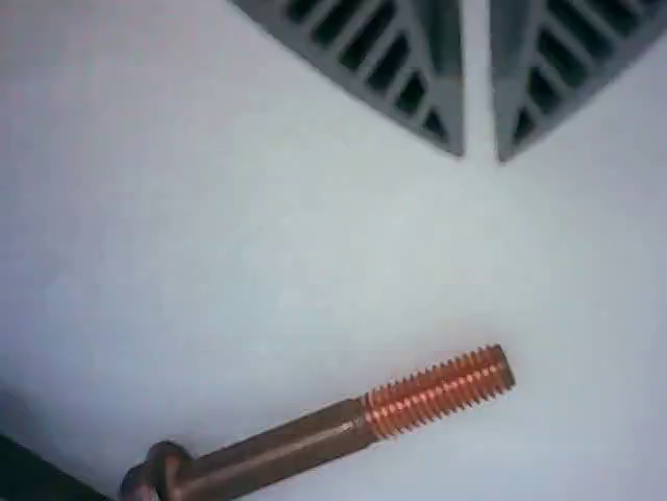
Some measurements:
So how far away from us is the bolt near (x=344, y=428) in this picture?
~5.2 centimetres

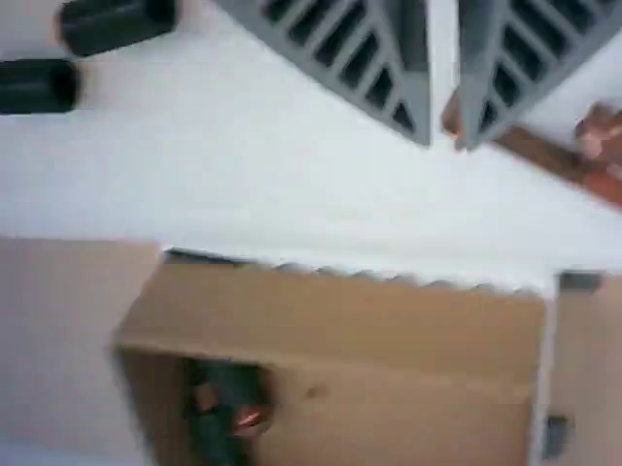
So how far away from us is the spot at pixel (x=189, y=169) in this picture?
~15.8 centimetres

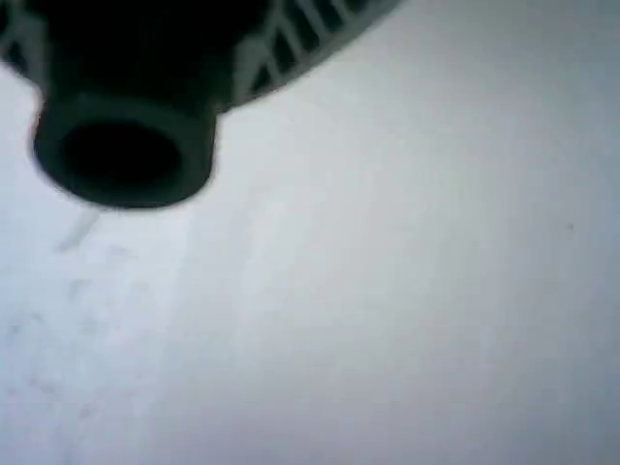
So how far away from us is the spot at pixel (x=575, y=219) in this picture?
~14.2 centimetres

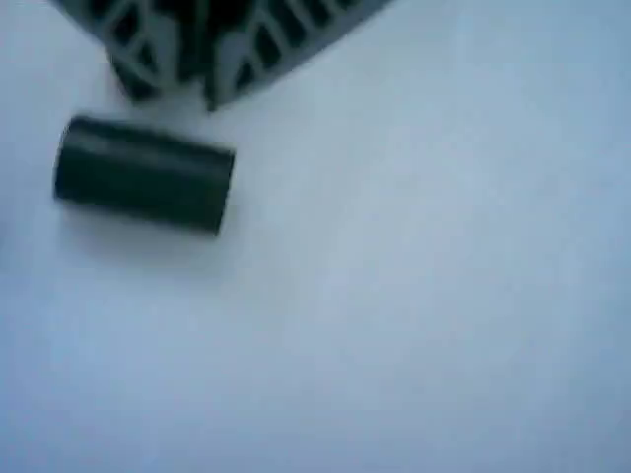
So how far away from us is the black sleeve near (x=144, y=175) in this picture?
~11.0 centimetres

